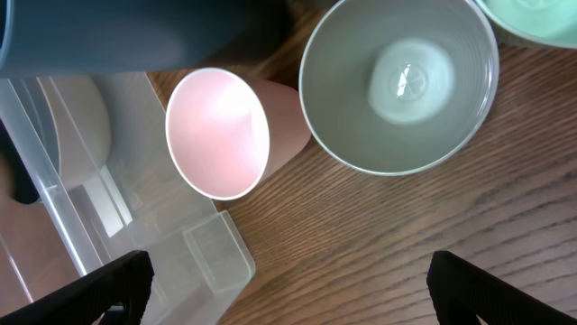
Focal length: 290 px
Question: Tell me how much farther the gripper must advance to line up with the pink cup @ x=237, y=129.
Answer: 13.5 cm.

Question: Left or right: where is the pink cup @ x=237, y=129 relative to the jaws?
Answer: Left.

